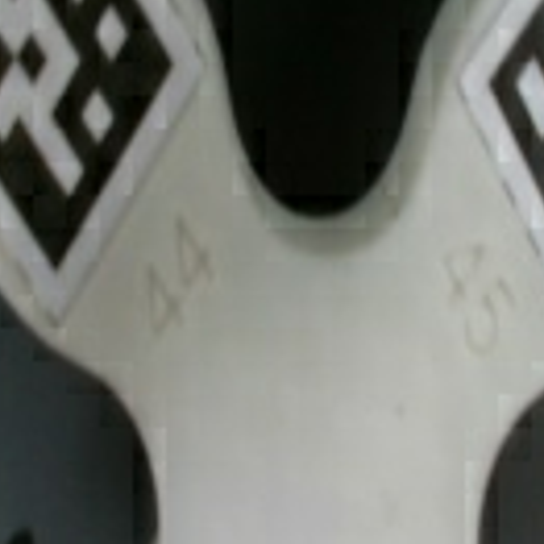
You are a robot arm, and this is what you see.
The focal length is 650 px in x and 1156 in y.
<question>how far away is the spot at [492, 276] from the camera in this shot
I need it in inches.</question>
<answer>3.1 in</answer>
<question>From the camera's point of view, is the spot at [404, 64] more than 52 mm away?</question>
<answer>Yep</answer>
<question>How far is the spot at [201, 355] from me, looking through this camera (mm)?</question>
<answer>80 mm</answer>
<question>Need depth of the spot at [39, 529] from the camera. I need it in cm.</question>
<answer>12.3 cm</answer>
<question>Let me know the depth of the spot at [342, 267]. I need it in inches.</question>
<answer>3.1 in</answer>
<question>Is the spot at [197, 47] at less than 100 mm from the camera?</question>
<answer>Yep</answer>
